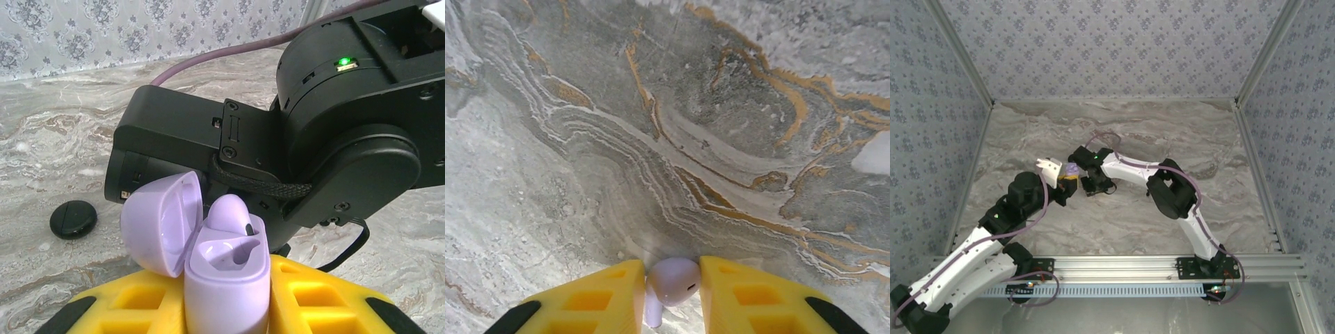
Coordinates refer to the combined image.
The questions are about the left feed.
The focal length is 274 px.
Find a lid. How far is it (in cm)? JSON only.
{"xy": [160, 223], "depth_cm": 6.1}
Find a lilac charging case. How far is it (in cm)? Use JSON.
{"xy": [226, 278], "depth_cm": 5.7}
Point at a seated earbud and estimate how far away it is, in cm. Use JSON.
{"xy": [231, 212], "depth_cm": 8.0}
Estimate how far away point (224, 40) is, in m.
0.723
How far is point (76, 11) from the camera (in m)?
0.488
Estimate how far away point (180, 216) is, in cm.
7.5
